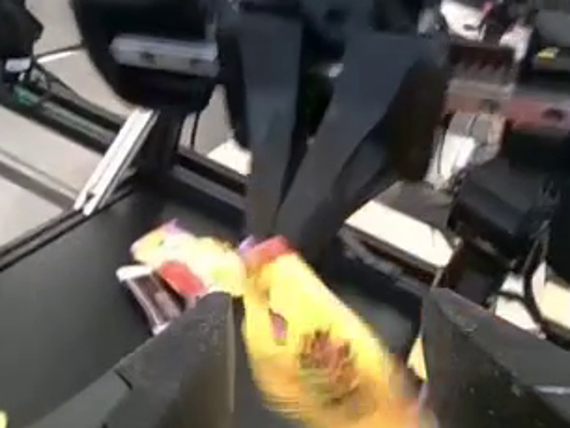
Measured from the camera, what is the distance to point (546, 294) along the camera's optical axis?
676mm

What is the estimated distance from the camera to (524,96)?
19.3cm

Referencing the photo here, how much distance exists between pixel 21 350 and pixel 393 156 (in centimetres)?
33.5

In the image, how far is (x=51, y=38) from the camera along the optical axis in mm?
2932

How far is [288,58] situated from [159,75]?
0.247ft

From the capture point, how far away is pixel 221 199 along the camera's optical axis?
2.121ft

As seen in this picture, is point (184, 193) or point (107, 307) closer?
point (107, 307)

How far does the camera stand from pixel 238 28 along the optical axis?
0.622ft

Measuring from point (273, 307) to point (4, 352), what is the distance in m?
0.341

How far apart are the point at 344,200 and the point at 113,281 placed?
0.374 m

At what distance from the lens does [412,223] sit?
0.737 meters

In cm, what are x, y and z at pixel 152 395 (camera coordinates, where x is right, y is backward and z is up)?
(-1.5, -6.7, -2.0)

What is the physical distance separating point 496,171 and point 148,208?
0.341m

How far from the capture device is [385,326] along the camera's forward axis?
22.72 inches

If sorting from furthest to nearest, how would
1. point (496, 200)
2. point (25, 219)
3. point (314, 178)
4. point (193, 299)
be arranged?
point (25, 219), point (496, 200), point (193, 299), point (314, 178)

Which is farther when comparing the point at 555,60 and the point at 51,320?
the point at 51,320

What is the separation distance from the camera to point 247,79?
0.618ft

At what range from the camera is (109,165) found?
1.990 ft

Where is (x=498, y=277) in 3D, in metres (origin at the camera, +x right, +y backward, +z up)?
(0.201, -0.580, -0.060)

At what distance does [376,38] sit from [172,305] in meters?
0.363

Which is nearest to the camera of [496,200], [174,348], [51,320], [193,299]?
[174,348]

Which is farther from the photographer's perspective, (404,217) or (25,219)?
(25,219)

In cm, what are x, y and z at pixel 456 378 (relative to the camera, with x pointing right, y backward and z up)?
(2.6, -9.1, -2.5)
